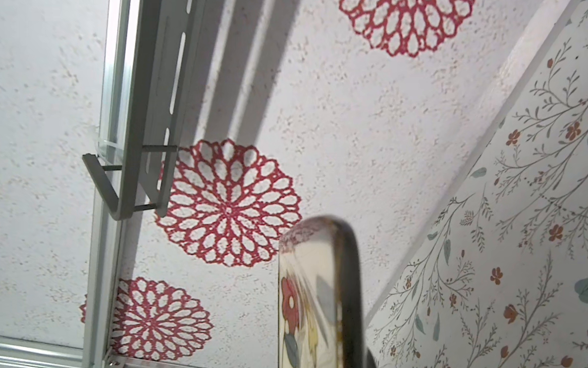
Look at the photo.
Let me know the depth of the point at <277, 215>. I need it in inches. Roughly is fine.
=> 21in
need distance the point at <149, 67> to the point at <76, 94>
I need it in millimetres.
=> 203mm
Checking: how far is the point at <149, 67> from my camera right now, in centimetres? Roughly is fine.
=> 30cm
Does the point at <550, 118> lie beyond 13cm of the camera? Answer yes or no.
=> yes
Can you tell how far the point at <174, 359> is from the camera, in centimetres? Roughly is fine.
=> 70cm
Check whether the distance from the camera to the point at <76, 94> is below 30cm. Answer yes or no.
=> no
